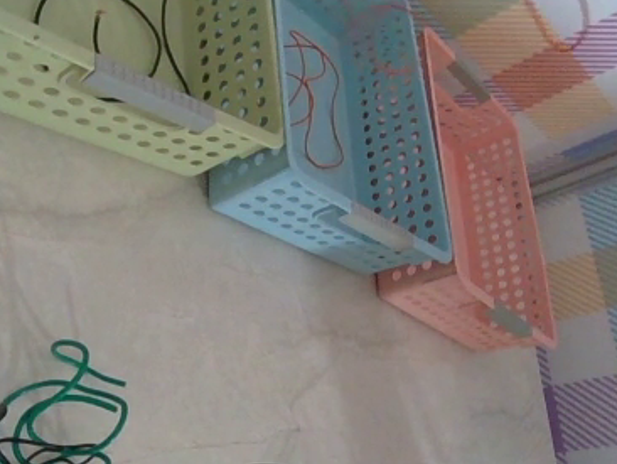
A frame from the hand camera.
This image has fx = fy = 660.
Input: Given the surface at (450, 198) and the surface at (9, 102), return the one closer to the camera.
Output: surface at (9, 102)
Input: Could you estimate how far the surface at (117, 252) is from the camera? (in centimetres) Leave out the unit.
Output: 38.7
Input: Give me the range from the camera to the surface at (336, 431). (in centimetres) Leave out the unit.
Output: 49.4
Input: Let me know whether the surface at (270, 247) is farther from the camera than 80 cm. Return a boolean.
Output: false
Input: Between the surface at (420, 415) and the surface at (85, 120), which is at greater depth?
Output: surface at (420, 415)
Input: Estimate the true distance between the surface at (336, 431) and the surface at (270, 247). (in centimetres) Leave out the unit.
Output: 14.7
